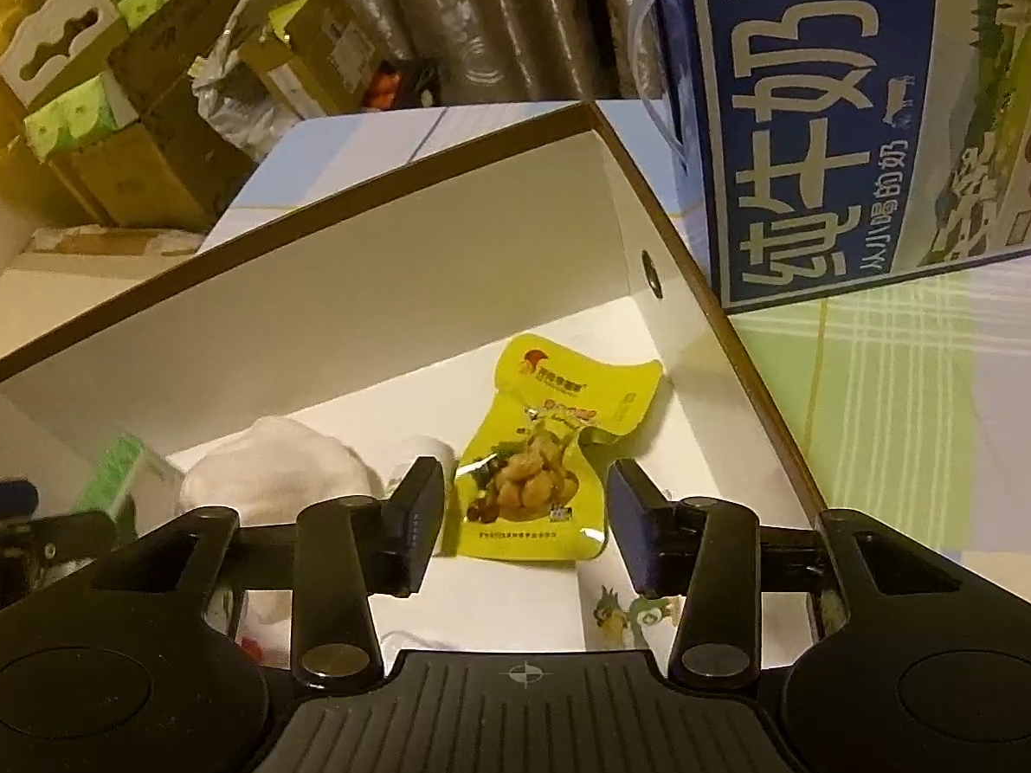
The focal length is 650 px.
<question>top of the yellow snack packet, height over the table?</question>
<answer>It reaches 3 cm.</answer>
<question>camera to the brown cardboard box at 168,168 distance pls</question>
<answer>Around 95 cm.</answer>
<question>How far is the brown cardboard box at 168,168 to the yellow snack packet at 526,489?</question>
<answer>Around 97 cm.</answer>
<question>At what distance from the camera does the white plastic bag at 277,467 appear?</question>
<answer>It's about 26 cm away.</answer>
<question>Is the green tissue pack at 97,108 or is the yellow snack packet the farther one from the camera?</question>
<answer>My answer is the green tissue pack.</answer>
